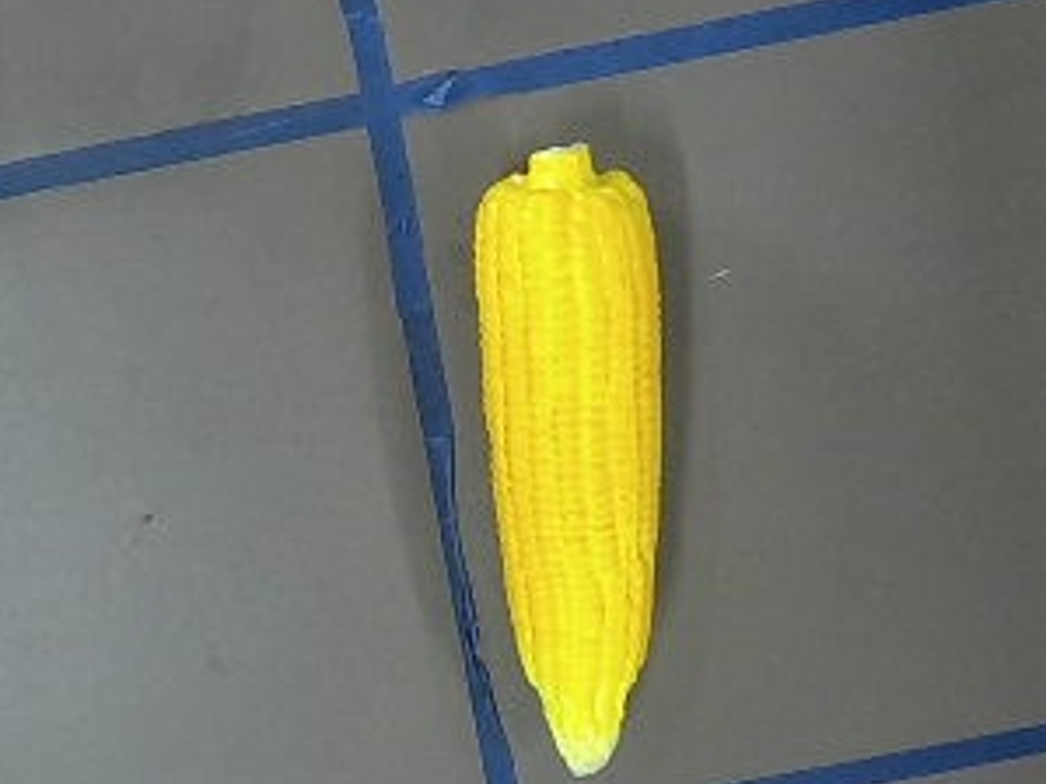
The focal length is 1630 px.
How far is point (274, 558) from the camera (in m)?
0.50
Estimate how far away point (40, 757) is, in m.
0.51
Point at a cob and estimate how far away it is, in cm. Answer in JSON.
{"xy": [564, 239], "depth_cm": 44.1}
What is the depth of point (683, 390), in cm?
49.6
